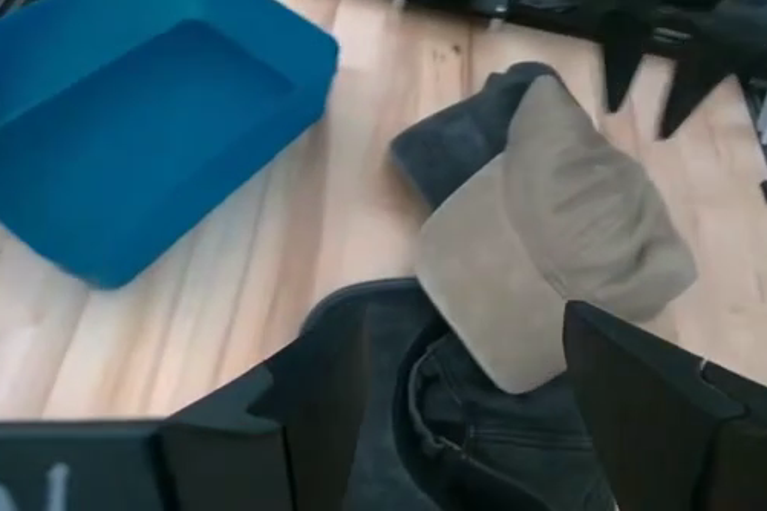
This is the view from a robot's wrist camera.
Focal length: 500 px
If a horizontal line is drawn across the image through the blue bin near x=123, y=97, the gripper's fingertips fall below it.
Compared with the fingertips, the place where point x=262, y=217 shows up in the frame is higher.
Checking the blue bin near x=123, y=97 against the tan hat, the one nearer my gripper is the tan hat.
